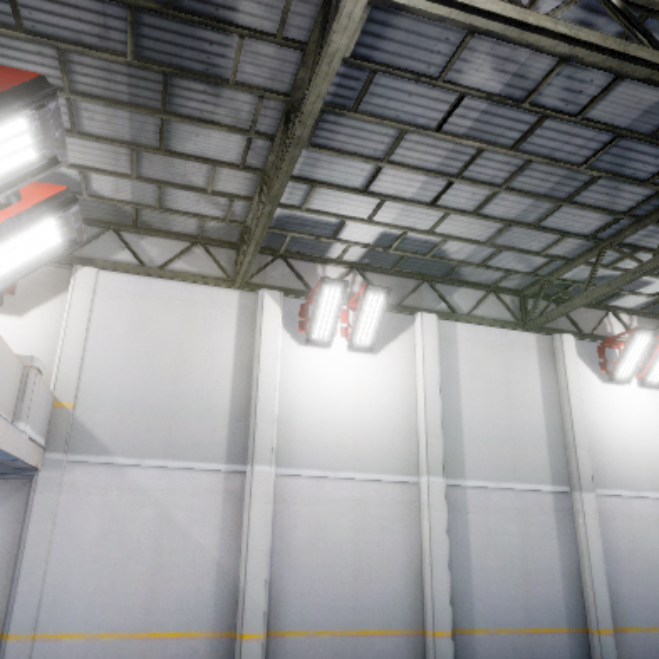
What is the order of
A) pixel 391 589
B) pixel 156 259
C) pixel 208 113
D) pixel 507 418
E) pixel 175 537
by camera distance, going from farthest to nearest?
pixel 507 418 → pixel 156 259 → pixel 391 589 → pixel 175 537 → pixel 208 113

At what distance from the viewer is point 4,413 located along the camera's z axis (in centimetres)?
732

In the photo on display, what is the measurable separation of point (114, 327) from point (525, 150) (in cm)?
845

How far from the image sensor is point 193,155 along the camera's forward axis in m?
9.52

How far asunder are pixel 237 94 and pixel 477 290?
8406mm

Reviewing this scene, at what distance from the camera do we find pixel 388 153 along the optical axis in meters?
9.40

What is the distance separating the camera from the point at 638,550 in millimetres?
13192

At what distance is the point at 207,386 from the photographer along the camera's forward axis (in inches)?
437

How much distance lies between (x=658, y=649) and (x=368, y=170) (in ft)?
41.2

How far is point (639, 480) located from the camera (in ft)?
45.6

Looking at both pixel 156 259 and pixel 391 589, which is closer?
pixel 391 589

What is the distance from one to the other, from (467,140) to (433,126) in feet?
2.10

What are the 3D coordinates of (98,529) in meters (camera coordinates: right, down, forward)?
(-4.29, 3.69, 9.57)

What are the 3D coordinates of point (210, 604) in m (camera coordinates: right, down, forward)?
(-2.25, 5.16, 9.78)

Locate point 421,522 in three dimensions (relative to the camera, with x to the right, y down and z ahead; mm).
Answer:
(1962, 4185, 11609)

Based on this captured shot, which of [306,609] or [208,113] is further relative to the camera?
[306,609]

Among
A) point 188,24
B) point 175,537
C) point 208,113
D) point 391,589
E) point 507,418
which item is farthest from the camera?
point 507,418

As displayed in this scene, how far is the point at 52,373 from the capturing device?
10380mm

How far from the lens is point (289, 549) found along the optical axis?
34.7 feet

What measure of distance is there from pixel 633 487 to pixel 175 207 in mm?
12865

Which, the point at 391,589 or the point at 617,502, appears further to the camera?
the point at 617,502

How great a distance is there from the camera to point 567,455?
44.0 feet

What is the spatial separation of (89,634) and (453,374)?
9.30 metres
